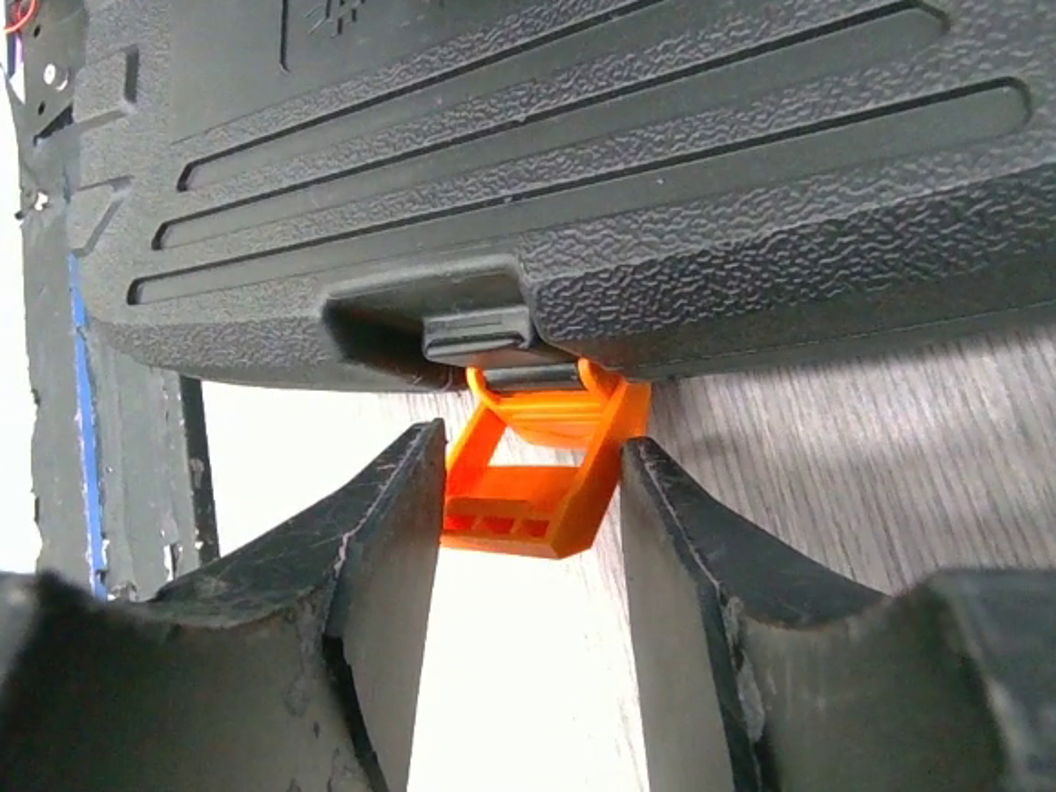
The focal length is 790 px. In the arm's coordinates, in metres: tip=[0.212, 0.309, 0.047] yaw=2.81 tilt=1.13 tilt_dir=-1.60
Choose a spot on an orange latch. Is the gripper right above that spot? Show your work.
Orange latch: at (522, 510)
Where the gripper would land: (544, 447)
Error right in the picture ≈ 0.002 m
Error up in the picture ≈ -0.012 m
Picture right, in the arm's axes = (cos(yaw), sin(yaw)) = (cos(2.81), sin(2.81)) = (-0.946, 0.326)
Picture up, in the arm's axes = (-sin(yaw), cos(yaw)) = (-0.326, -0.946)
Move = error right · picture right + error up · picture up = 0.002 · (-0.946, 0.326) + (-0.012) · (-0.326, -0.946) = (0.002, 0.012) m
New position = tip + move = (0.212, 0.309) + (0.002, 0.012) = (0.214, 0.321) m
Length of the move = √(0.002² + 0.012²) = 0.012 m
Lined up (within 0.02 m)? 0.012 < 0.02, so yes
